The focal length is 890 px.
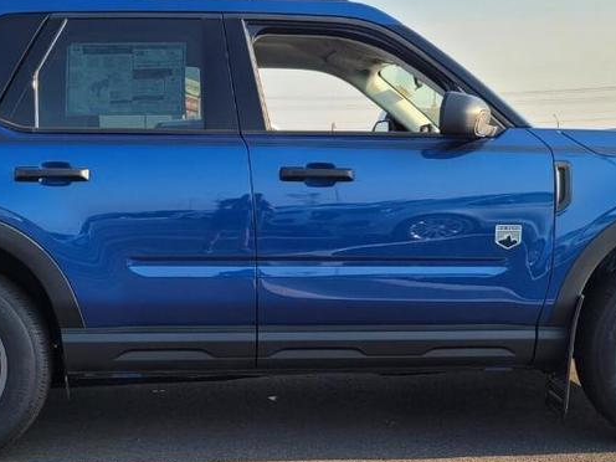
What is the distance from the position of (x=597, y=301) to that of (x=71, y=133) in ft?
8.10

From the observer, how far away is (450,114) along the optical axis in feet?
12.6

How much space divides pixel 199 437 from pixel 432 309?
1285mm

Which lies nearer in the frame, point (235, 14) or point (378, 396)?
point (235, 14)

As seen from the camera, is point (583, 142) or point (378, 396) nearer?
point (583, 142)

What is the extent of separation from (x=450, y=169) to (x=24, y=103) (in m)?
1.89

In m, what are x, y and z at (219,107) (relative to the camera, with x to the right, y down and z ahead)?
(-0.40, -0.55, 3.96)

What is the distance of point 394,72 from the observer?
4.44 meters

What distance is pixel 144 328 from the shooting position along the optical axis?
3856 millimetres

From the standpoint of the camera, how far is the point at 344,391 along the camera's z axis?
16.7ft

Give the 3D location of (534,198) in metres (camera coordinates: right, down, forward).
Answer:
(1.00, -0.14, 3.93)

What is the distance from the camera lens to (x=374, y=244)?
12.7 ft

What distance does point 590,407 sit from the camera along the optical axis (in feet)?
15.7

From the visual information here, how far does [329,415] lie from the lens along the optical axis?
4.60m

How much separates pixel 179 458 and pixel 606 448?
195cm

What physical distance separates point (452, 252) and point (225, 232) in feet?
3.28

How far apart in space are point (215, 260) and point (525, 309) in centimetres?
140

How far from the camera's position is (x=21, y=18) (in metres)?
3.95

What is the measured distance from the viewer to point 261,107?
13.1 ft

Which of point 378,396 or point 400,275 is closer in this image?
point 400,275

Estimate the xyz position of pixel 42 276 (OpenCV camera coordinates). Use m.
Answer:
(-1.14, 0.19, 3.77)
